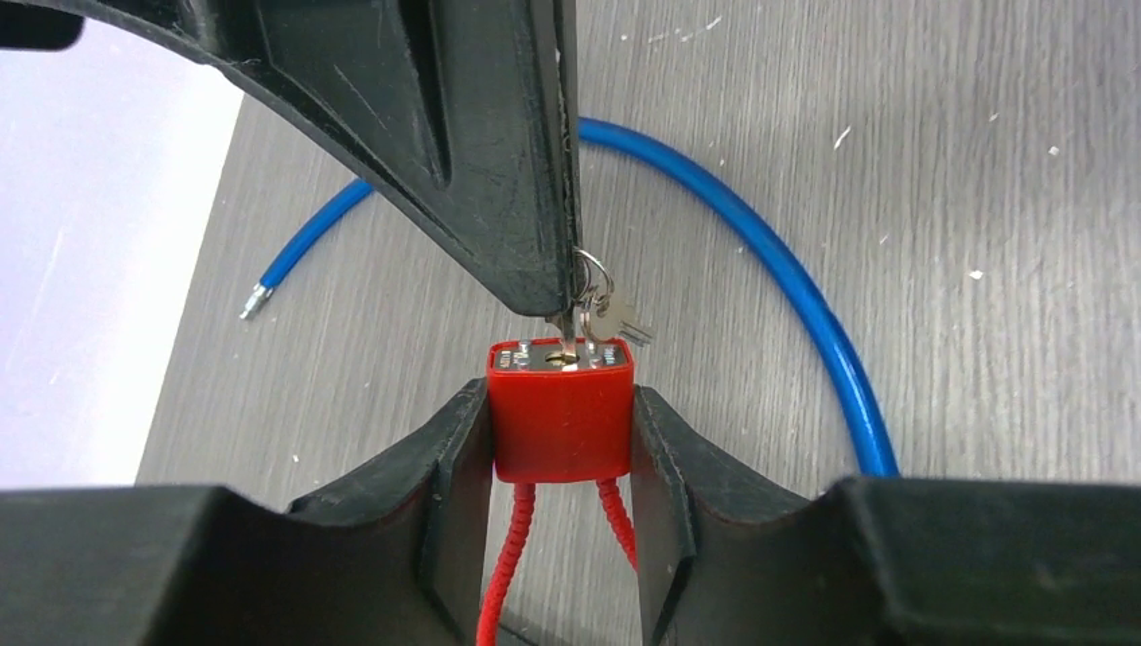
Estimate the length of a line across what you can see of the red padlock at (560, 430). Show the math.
Real span ≈ 3.3 cm
Endpoints: (560, 342), (560, 482)
Span in pixels = 482 - 342 = 140 px
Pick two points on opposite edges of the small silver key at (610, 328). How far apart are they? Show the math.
Real span ≈ 1.2 cm
Endpoints: (593, 340), (635, 311)
Span in pixels = √((635 - 593)² + (340 - 311)²) = 51 px
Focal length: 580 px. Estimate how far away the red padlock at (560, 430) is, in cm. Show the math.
Distance = focal length · real span / span in pixels = 580 · 3.3 / 140 = 13.7 cm
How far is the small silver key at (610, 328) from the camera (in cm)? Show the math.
Distance = focal length · real span / span in pixels = 580 · 1.2 / 51 = 13.6 cm
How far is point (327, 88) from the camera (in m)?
0.113
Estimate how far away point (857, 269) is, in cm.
22.6
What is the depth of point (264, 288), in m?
0.433
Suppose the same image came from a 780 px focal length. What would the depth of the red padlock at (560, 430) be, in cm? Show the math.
Distance = focal length · real span / span in pixels = 780 · 3.3 / 140 = 18.4 cm
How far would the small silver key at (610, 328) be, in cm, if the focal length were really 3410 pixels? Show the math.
Distance = focal length · real span / span in pixels = 3410 · 1.2 / 51 = 80.2 cm
